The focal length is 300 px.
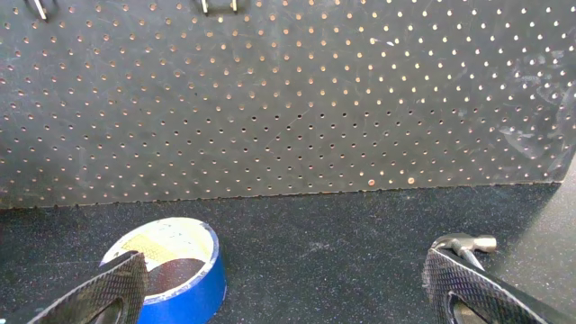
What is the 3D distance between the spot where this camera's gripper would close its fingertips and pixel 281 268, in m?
0.192

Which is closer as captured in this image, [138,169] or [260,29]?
[260,29]

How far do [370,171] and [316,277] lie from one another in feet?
0.492

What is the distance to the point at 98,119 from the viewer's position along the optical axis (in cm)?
33.0

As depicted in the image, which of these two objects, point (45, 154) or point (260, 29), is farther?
point (45, 154)

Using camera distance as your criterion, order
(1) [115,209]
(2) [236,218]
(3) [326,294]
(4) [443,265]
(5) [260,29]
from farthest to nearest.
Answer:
(1) [115,209] → (2) [236,218] → (5) [260,29] → (3) [326,294] → (4) [443,265]

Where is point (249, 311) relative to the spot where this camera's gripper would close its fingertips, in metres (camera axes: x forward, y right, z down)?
(0.143, -0.031, 0.091)

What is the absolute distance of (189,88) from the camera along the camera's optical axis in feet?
1.031

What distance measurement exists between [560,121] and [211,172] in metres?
0.411

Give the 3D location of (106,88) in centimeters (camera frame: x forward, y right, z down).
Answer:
(31.6, -19.4, -8.2)

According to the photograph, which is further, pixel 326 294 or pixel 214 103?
pixel 214 103

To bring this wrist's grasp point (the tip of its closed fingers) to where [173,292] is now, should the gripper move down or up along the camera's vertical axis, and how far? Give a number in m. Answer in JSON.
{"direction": "down", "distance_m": 0.062}

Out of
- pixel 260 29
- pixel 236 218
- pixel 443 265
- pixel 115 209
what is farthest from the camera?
pixel 115 209

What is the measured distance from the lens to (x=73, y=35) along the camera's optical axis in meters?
0.293

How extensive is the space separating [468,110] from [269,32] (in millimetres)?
232

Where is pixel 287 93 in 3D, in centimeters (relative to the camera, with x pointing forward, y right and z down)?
(31.5, 0.1, -7.7)

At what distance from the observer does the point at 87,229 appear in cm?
33.5

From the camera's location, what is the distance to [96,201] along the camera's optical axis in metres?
0.376

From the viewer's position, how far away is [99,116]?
1.079ft

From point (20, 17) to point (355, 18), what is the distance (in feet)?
1.069

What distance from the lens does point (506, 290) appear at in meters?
0.068

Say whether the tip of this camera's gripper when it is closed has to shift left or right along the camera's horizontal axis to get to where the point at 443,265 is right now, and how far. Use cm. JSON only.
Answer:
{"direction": "right", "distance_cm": 4.7}

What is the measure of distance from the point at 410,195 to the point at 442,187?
45 mm

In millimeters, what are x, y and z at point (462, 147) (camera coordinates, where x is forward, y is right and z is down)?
(345, 206, -21)

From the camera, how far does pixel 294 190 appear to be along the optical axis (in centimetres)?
37.1

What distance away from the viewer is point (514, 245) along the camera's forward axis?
0.290 metres
